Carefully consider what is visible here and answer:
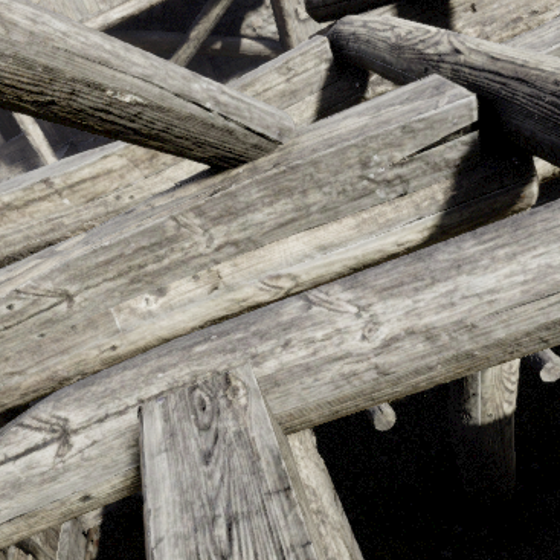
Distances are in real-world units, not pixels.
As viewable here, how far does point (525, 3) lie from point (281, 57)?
2453 mm

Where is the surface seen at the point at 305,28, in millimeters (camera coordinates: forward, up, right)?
(12697, 6204, 602)

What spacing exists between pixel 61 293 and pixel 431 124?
230 centimetres

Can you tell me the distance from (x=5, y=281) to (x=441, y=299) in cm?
261

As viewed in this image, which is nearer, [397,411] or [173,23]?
[397,411]

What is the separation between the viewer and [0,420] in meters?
4.38

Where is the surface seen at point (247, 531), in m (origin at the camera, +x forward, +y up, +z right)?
(1.07, -0.57, -0.07)

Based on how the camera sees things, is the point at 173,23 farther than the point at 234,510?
Yes

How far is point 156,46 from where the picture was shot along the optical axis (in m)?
11.0

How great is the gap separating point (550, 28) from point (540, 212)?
2110 mm

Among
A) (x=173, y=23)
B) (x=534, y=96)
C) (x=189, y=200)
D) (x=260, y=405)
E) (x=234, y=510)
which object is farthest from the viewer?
(x=173, y=23)

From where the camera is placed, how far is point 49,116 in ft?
7.30

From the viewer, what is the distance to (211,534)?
3.58 ft

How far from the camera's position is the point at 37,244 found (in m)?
5.24

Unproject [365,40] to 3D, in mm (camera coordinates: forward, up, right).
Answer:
(4252, 1965, 693)

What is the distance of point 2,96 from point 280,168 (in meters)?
1.37

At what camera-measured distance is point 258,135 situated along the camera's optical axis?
2886mm

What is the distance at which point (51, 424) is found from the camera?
1.52 metres

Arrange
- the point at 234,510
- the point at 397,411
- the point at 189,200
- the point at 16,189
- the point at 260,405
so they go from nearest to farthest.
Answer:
the point at 234,510 < the point at 260,405 < the point at 189,200 < the point at 16,189 < the point at 397,411

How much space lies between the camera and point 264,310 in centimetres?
161

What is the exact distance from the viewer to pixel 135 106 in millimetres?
2339

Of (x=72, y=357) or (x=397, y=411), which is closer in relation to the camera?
(x=72, y=357)

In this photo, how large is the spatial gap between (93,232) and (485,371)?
3.24m
